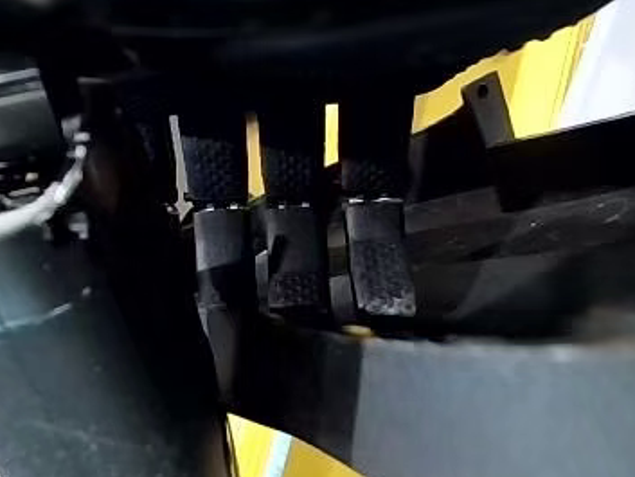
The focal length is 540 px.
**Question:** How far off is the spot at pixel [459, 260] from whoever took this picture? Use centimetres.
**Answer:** 11.8 centimetres.

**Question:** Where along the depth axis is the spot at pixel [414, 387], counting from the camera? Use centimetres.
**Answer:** 7.1 centimetres.

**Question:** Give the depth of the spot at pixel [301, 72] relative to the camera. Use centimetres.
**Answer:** 6.9 centimetres.

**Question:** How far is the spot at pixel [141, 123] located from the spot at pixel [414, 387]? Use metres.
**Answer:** 0.052 metres.

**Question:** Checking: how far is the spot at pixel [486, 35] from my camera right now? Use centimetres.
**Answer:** 6.8 centimetres.

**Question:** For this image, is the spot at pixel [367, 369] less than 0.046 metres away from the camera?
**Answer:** No.

